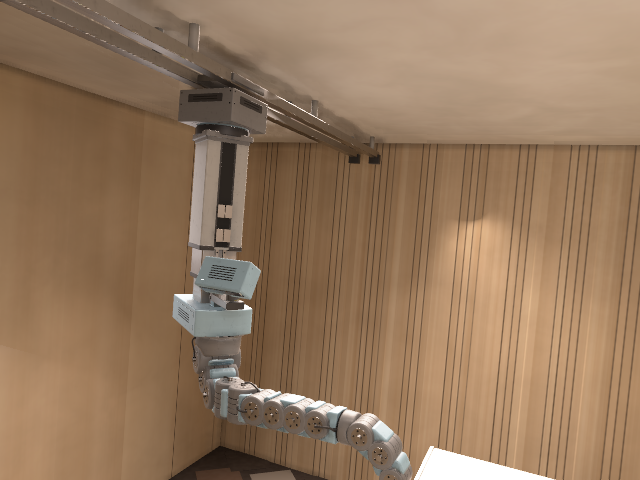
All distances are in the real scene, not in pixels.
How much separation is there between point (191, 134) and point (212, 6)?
1.923m

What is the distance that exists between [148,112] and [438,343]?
2268mm

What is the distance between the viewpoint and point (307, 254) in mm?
3445

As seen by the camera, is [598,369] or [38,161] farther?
[598,369]

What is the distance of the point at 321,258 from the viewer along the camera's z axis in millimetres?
3400

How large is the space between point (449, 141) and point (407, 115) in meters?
0.702

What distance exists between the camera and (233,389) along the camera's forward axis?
56.35 inches

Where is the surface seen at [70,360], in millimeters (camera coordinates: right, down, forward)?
(-1277, 617, 2446)

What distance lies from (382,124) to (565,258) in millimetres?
1318

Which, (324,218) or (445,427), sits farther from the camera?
(324,218)

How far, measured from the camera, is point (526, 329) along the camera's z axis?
285.6 cm

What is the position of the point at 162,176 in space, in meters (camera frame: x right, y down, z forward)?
(-0.964, -0.389, 2.926)

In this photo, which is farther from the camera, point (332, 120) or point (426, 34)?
point (332, 120)

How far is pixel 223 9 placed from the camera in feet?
4.279

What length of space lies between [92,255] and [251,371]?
1.606 metres

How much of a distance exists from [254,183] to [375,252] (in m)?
1.084

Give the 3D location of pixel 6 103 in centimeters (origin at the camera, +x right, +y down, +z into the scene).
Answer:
(-133.9, -58.3, 204.2)

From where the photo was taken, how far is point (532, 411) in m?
2.845

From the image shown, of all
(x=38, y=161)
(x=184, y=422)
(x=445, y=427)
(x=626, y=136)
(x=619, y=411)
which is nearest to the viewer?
(x=38, y=161)

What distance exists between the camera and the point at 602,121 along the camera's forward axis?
7.138ft

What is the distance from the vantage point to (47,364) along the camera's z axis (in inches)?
91.71

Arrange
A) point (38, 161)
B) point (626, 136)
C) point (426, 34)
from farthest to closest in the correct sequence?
point (626, 136) → point (38, 161) → point (426, 34)

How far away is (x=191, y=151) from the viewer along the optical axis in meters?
3.147
